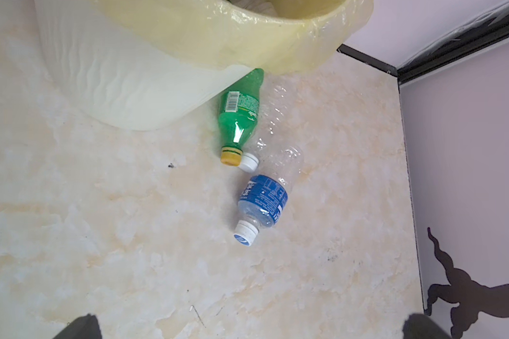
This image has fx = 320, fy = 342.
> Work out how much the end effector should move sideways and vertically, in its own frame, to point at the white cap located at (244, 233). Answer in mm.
The alignment correction needed for the white cap located at (244, 233) in the tool frame is 1 mm to the left and 205 mm down.
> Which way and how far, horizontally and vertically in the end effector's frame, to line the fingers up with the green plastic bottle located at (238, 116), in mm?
The gripper should go 9 mm to the left and 78 mm down.
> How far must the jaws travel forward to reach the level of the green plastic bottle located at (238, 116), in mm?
Looks like 378 mm.
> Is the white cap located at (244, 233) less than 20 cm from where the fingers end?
no
